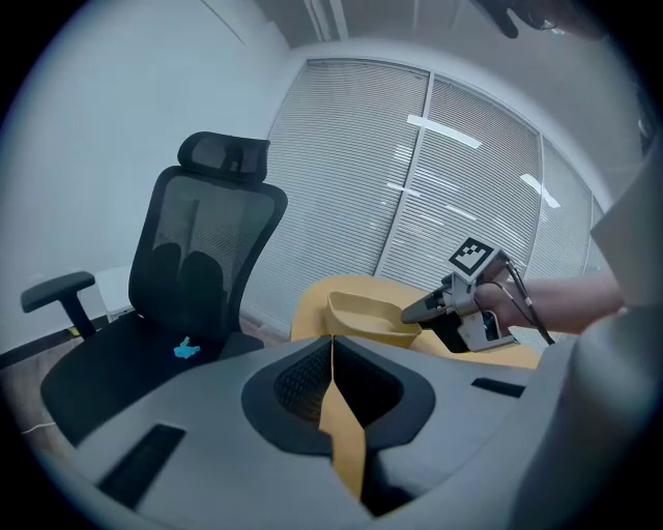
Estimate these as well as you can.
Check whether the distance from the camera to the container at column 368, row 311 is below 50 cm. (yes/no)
Yes
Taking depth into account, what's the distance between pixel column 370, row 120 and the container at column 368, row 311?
128.8 cm
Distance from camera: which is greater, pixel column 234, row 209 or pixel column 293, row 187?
Pixel column 293, row 187
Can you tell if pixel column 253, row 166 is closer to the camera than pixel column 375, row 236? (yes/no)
Yes
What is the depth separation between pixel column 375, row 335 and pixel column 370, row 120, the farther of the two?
68.7 cm
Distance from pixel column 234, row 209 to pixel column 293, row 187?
73.4 cm
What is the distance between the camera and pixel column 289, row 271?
117.8 cm
